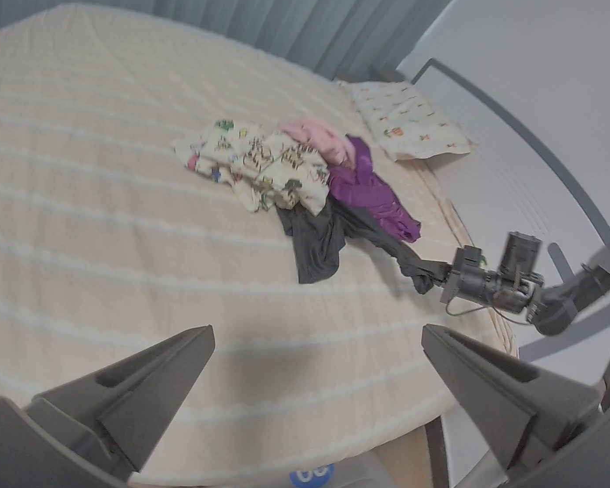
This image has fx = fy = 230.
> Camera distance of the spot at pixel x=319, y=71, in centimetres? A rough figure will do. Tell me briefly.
Relative to the camera, the spot at pixel x=319, y=71 sits at a depth of 132 centimetres.
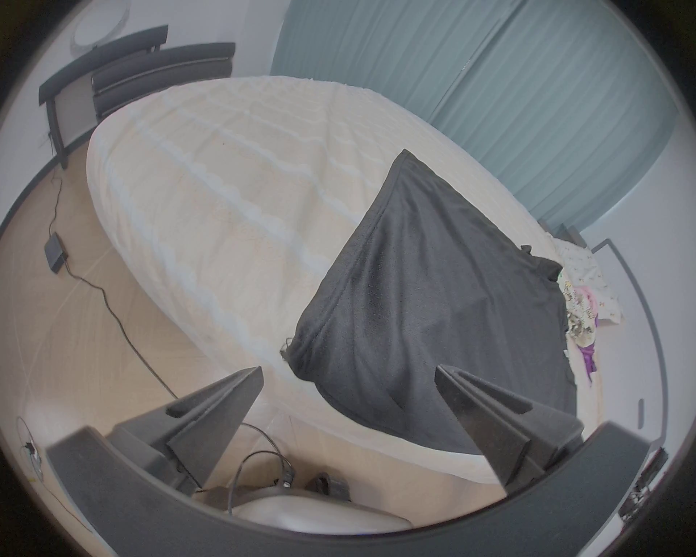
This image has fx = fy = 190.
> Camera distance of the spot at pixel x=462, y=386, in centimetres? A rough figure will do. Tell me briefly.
Relative to the camera, the spot at pixel x=462, y=386 sits at a depth of 6 centimetres.
